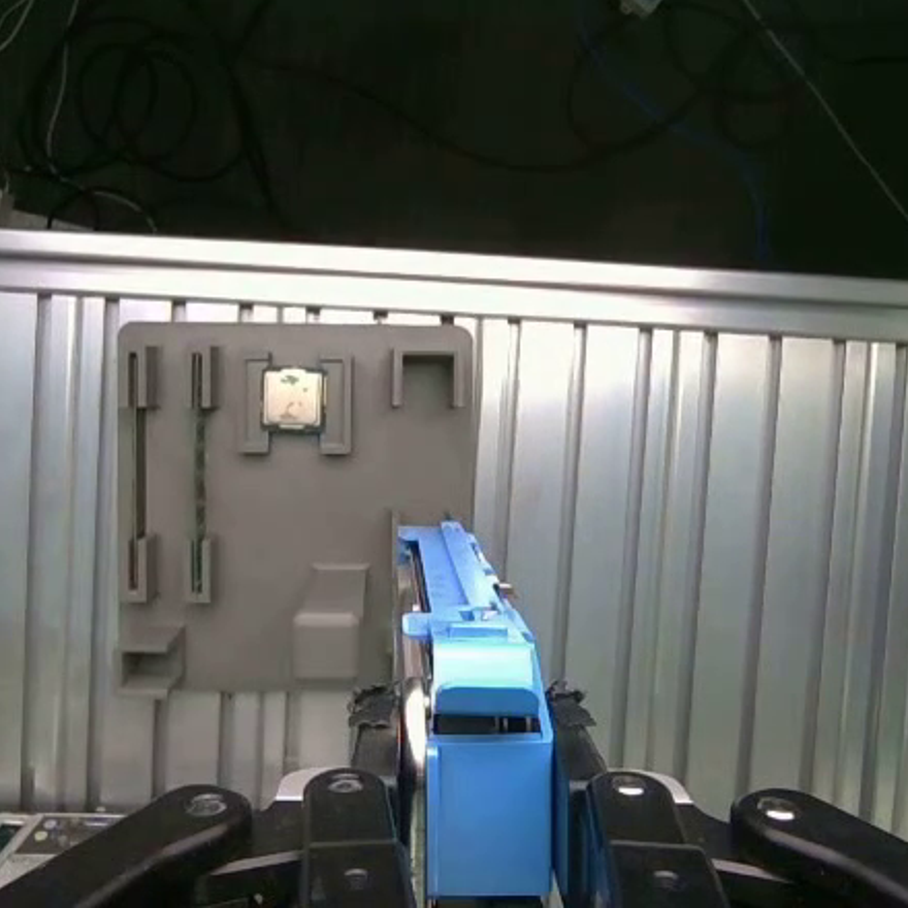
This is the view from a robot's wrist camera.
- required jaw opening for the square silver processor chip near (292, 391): 3.4 cm
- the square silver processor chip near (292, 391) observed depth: 46.3 cm
